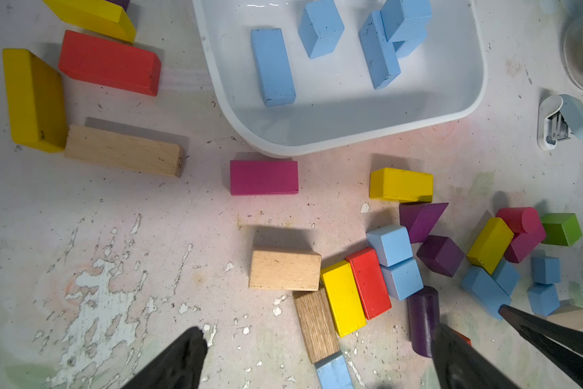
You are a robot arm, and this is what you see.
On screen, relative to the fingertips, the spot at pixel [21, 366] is lower.
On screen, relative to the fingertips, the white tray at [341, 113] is higher.
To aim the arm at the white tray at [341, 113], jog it 0.026 m to the right and 0.051 m up.
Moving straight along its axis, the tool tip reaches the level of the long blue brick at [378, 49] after 0.208 m.
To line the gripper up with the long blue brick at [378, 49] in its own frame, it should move 0.062 m to the right and 0.106 m up.
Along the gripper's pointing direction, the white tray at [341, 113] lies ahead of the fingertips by 0.190 m.
